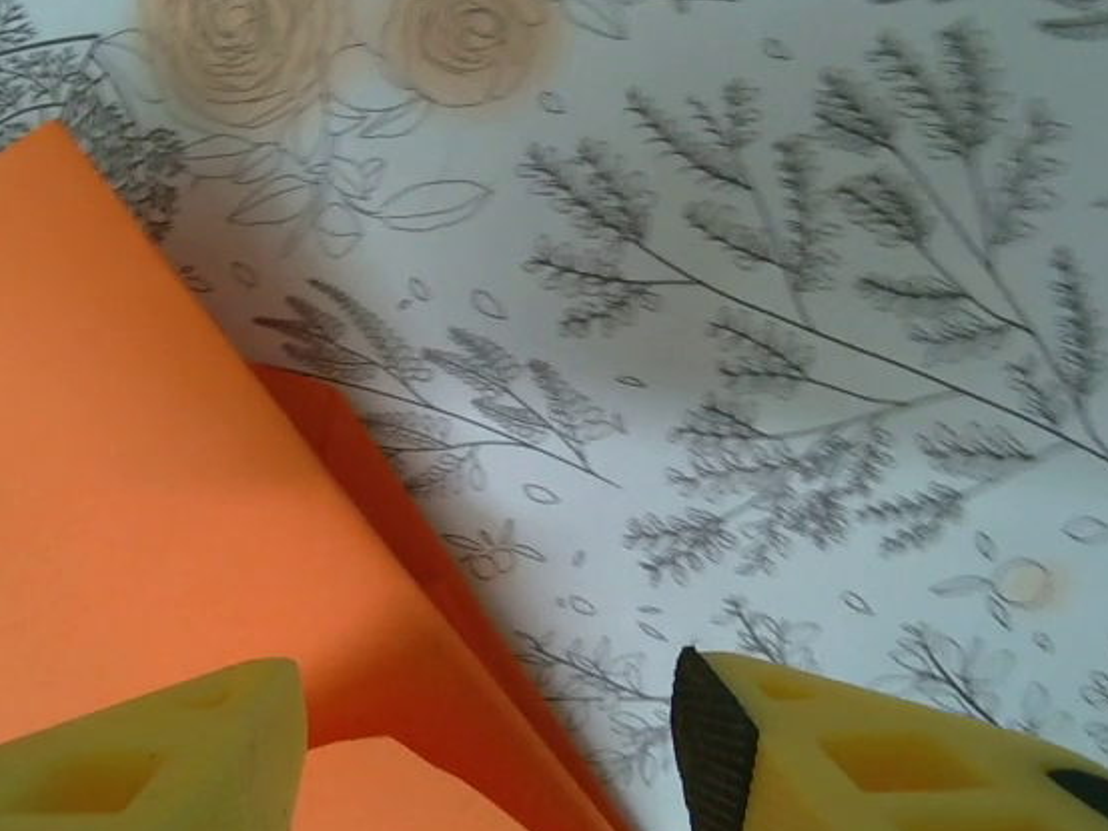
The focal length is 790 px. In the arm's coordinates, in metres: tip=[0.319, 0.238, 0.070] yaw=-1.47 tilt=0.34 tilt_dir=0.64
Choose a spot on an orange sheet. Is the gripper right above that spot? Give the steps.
Orange sheet: at (59, 453)
Where the gripper would land: (543, 532)
Offset right in the picture ≈ -0.076 m
Offset up in the picture ≈ 0.022 m
Picture right, in the arm's axes = (cos(yaw), sin(yaw)) = (cos(-1.47), sin(-1.47)) = (0.101, -0.995)
Picture up, in the arm's axes = (-sin(yaw), cos(yaw)) = (0.995, 0.101)
Move = offset right * picture right + offset up * picture up = -0.076 * (0.101, -0.995) + 0.022 * (0.995, 0.101) = (0.014, 0.078) m
Goal = tip + move = (0.319, 0.238) + (0.014, 0.078) = (0.333, 0.316) m
Length of the move = sqrt(0.014^2 + 0.078^2) = 0.079 m
Lined up (within 0.02 m)? 0.079 >= 0.02, so no
